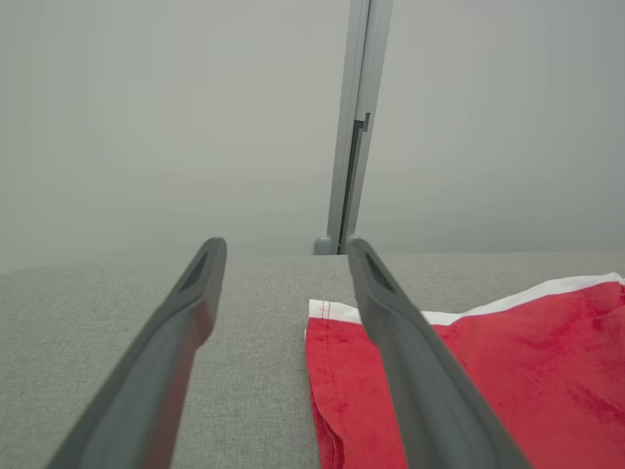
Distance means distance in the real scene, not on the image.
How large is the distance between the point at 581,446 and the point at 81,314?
0.39 m

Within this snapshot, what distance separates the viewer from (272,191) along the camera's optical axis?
63.1 centimetres

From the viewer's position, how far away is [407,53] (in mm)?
543

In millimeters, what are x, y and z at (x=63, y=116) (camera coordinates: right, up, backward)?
(-425, 202, -511)

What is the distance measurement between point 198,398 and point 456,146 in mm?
622

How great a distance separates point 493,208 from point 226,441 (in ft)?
2.34

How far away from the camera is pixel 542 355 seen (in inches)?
9.31

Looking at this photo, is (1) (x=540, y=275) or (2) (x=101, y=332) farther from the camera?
(1) (x=540, y=275)

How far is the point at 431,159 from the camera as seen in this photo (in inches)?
25.40

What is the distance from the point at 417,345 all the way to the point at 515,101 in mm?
703

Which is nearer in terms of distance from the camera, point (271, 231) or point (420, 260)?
point (420, 260)

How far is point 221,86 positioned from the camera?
52.6 centimetres

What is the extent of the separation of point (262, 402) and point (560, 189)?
0.79 m

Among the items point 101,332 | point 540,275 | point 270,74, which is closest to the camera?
point 101,332

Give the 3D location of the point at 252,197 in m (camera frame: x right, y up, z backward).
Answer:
(-0.119, 0.074, -0.631)

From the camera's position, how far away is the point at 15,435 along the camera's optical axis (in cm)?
19.1

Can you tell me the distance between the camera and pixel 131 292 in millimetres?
325

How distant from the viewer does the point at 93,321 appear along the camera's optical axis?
0.932 feet

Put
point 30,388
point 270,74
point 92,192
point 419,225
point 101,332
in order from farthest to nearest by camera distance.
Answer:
point 419,225, point 92,192, point 270,74, point 101,332, point 30,388

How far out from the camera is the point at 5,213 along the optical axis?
1.895 feet

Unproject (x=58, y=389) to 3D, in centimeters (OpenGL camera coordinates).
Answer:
(-18.5, -11.3, -22.1)

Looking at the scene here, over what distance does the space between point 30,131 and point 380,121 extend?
2.041 feet

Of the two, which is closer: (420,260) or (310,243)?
(420,260)
